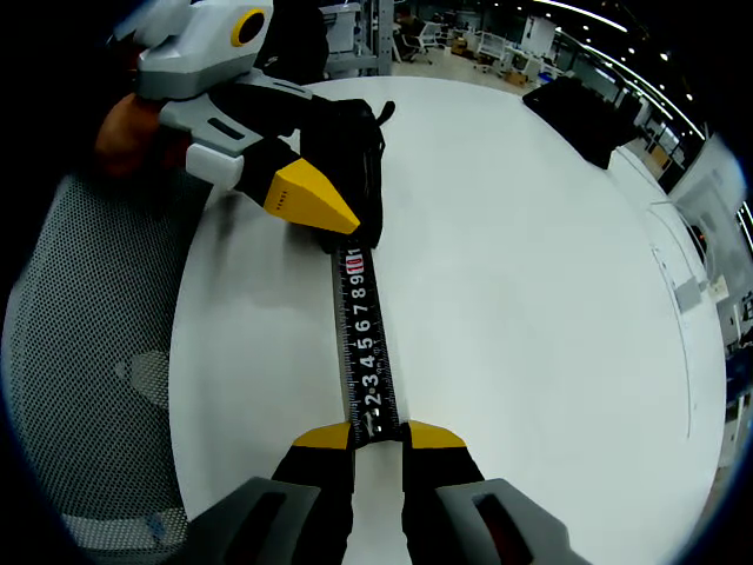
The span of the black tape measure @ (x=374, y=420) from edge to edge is 0.024 m.
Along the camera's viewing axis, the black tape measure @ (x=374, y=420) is 0.105 m out.
